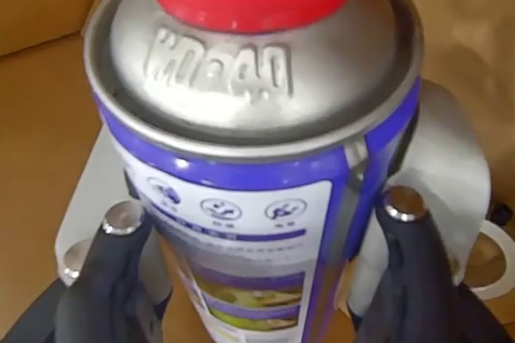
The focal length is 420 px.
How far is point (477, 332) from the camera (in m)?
0.076
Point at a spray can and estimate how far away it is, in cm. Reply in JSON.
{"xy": [254, 71], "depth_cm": 6.1}
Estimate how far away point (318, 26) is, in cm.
6.2
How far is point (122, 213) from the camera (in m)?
0.084
